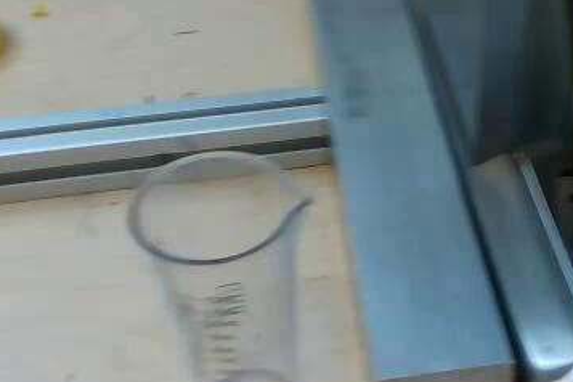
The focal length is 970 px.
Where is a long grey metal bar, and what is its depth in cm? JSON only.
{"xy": [408, 212], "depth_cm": 41.4}
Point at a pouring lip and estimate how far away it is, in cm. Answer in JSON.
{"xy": [296, 214], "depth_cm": 31.2}
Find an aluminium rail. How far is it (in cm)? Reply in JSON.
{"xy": [103, 134], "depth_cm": 48.3}
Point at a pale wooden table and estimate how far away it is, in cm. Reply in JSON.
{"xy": [55, 374], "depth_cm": 41.8}
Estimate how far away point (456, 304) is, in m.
0.378
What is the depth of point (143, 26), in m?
0.592
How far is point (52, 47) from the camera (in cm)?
57.5
